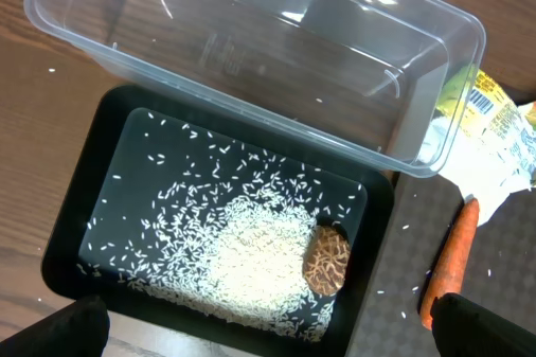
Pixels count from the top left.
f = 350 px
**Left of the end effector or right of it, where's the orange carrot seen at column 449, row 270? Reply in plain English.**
To reach the orange carrot seen at column 449, row 270, the hand has to go right.

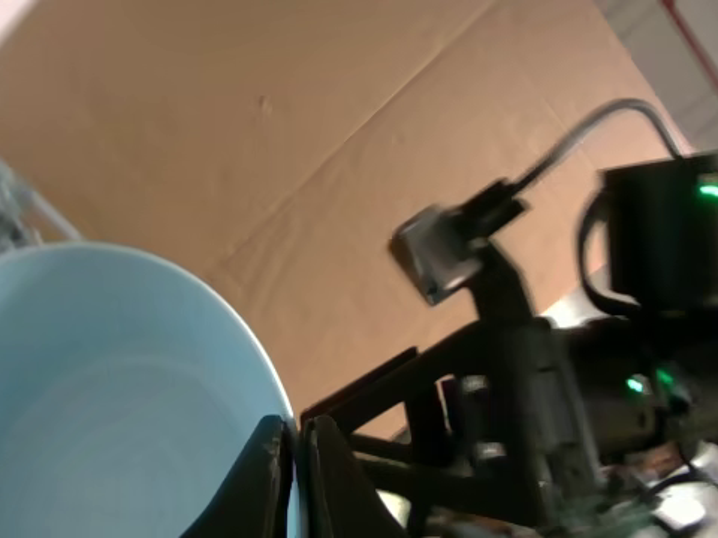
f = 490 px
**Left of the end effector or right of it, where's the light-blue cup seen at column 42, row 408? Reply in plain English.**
To reach the light-blue cup seen at column 42, row 408, the hand has to go left.

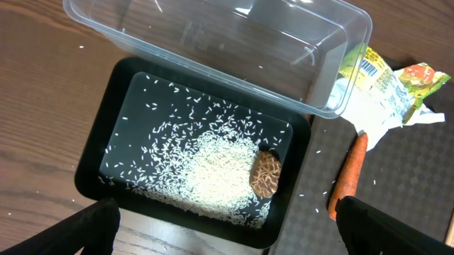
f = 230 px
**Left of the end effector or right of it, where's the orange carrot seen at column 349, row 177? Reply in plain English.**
To reach the orange carrot seen at column 349, row 177, the hand has to go right.

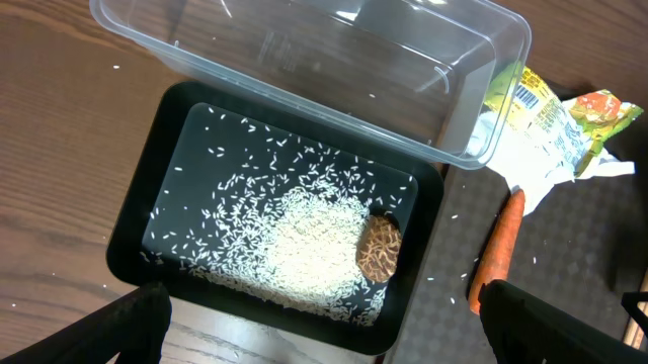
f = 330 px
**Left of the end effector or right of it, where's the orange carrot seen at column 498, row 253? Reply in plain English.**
To reach the orange carrot seen at column 498, row 253, the hand has to go right.

